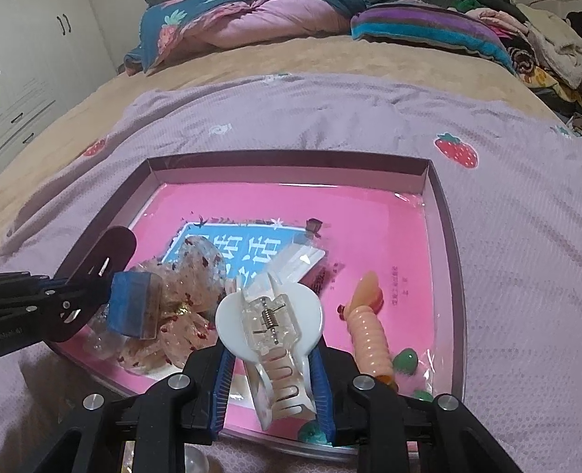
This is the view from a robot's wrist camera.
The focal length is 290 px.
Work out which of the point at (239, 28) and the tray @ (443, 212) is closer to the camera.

tray @ (443, 212)

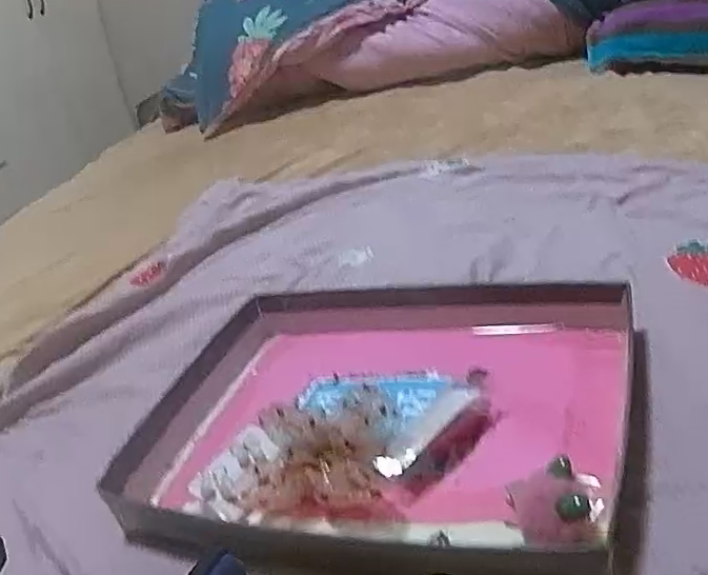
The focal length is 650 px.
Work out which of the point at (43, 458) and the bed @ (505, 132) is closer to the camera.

point at (43, 458)

